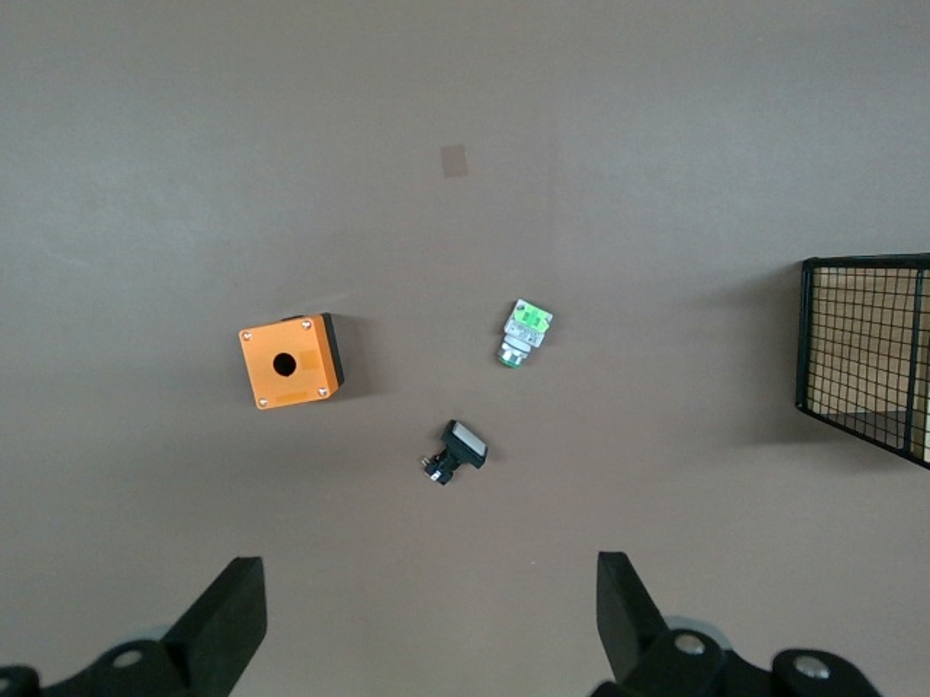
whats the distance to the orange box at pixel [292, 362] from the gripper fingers 0.401 metres
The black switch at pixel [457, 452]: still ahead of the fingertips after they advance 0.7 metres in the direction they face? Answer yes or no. No
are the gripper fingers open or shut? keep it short Open, spread wide apart
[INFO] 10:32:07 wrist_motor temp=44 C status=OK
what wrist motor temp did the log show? The log shows a wrist motor temp of 44 C.
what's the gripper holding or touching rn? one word Nothing
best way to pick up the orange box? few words Grip opposite sides, gently
